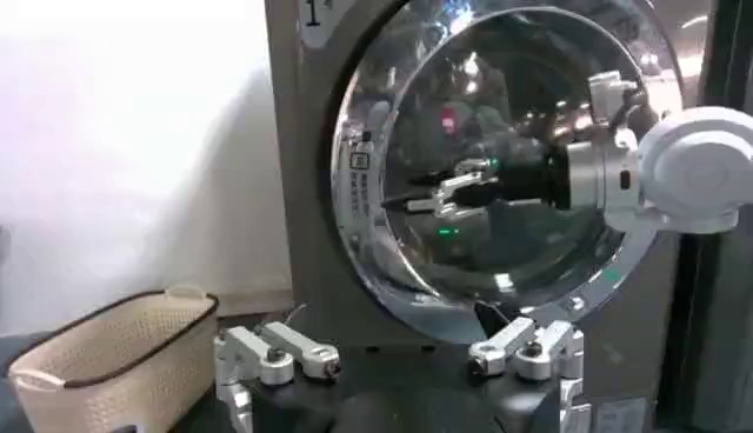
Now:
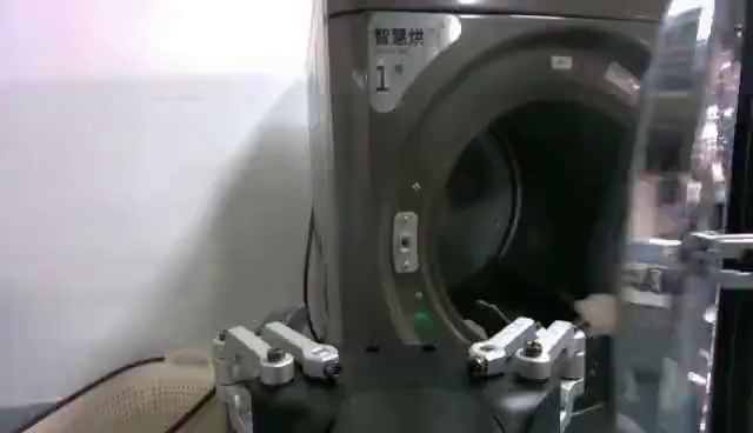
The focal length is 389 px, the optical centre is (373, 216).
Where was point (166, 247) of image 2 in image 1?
[165, 193]
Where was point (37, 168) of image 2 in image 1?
[41, 117]
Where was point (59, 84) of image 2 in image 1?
[52, 32]
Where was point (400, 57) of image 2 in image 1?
out of view
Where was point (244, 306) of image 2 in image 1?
[240, 249]
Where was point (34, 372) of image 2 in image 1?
[59, 303]
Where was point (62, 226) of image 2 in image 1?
[70, 172]
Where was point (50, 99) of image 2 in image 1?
[45, 48]
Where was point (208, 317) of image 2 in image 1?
[208, 258]
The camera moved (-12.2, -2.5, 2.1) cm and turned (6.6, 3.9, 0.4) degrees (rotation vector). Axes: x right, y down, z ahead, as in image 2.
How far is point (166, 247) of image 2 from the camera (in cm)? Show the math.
Same point in image 1: (165, 193)
Lens distortion: small
With the camera's turn undone = (165, 193) rotated by (-6.6, -3.9, -0.4) degrees = (130, 239)
Shift in x = 130 - 166 = -36 px
Pixels from centre = 130 - 373 = -243 px
Depth = (focal length × move right - pixels from centre × move ahead) / shift = (389 × (-12.2) - (-243) × 2.1) / (-36) = (-4745.8 - (-510.3)) / (-36) = -4235.5 / (-36) = 117.7 cm
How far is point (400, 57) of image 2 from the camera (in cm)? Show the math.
Same point in image 1: out of view, so can't triangulate
Depth ≈ 48.3 cm
